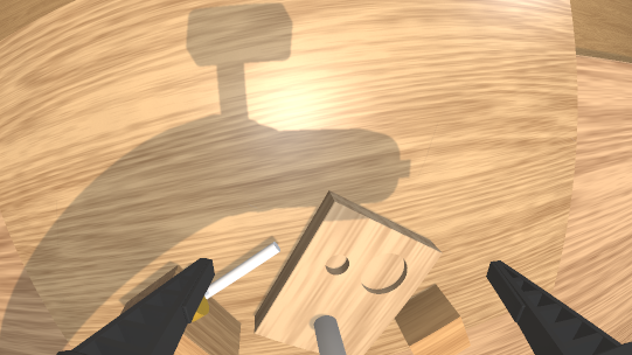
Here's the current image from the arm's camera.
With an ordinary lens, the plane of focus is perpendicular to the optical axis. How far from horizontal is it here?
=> Approximately 18°
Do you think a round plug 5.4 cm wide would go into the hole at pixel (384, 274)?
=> No
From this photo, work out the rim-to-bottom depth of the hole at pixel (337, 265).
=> Approximately 0.8 cm
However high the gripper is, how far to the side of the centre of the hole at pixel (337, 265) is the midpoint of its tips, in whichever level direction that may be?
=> Approximately 4.4 cm
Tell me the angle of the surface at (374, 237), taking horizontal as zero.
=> Approximately 0°
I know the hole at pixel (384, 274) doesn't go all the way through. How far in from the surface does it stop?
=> Approximately 0.6 cm
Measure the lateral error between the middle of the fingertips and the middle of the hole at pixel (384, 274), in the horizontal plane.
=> Approximately 6.7 cm
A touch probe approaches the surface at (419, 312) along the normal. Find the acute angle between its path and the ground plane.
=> Approximately 0°
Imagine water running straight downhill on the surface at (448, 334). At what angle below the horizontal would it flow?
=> Approximately 0°
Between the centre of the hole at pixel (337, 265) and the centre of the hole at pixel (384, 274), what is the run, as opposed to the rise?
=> Approximately 3.3 cm
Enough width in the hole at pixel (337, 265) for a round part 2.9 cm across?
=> No
